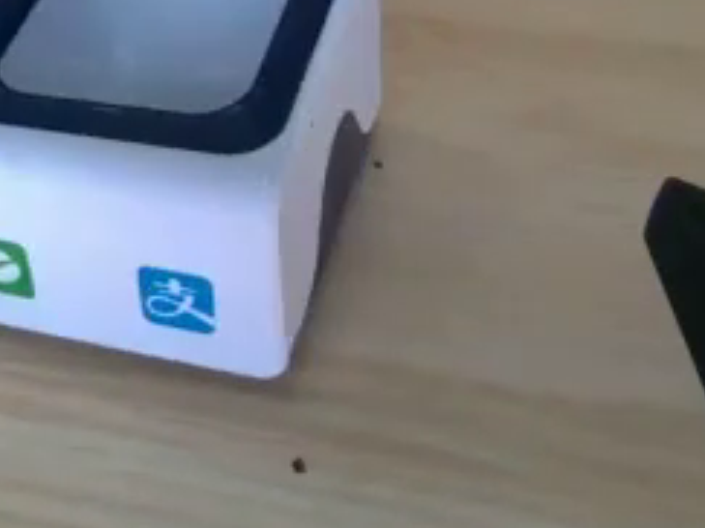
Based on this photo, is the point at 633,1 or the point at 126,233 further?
the point at 633,1

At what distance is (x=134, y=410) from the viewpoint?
0.23m

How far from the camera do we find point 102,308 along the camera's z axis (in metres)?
0.22

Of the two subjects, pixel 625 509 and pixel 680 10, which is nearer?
pixel 625 509

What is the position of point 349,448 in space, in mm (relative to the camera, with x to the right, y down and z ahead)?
(-1, 43, 224)

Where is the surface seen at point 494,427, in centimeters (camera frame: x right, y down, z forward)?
(3.2, 3.9, 22.9)

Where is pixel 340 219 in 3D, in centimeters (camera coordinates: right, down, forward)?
(-0.4, -1.3, 27.6)

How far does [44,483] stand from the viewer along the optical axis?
0.21m

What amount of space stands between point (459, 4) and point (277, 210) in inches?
7.50

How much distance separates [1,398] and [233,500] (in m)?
0.07

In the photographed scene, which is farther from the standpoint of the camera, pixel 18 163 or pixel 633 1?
pixel 633 1

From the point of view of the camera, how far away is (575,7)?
0.36 m

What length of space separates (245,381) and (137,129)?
0.07 m

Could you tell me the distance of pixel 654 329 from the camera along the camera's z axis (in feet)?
0.83

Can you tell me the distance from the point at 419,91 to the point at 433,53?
2.3 cm

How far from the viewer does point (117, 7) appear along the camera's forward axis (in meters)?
0.24

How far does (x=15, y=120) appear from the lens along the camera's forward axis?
0.21m

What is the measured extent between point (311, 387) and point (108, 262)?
0.06 m

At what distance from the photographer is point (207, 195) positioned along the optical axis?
0.20 m

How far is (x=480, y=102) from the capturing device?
0.32 metres

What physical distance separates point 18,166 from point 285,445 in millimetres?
89
